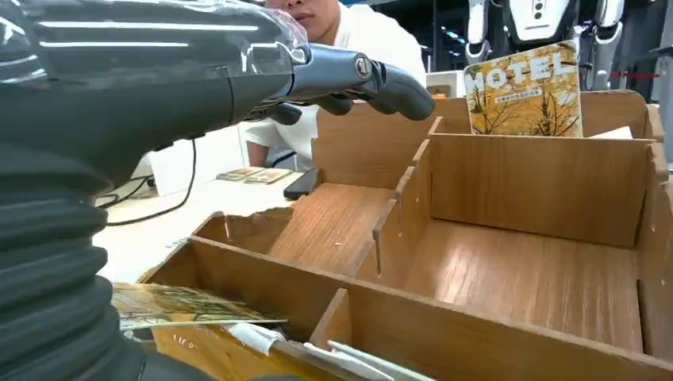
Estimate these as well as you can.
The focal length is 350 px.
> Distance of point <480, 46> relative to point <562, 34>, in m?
approximately 0.373 meters
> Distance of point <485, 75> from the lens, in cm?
approximately 19.4 centimeters
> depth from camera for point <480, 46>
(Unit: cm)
approximately 184.9 centimeters
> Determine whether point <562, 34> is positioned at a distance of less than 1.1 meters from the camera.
no
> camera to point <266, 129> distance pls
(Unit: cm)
approximately 99.9 centimeters
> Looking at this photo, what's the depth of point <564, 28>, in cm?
approximately 163.8 centimeters
